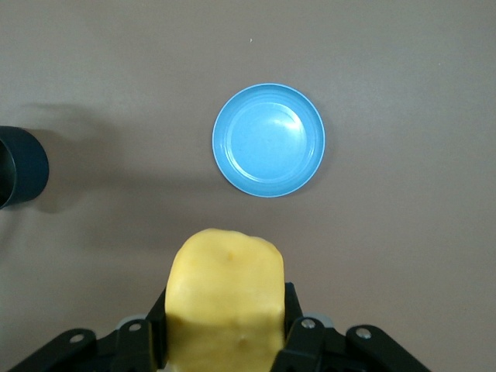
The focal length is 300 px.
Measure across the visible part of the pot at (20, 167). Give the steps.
Real size ≈ 14.3 cm
Opposite edges: (24, 130), (24, 201)
Size in pixels = 201 - 130 = 71 px
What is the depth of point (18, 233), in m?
0.656
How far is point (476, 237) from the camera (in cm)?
51.8
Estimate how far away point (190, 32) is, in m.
0.533
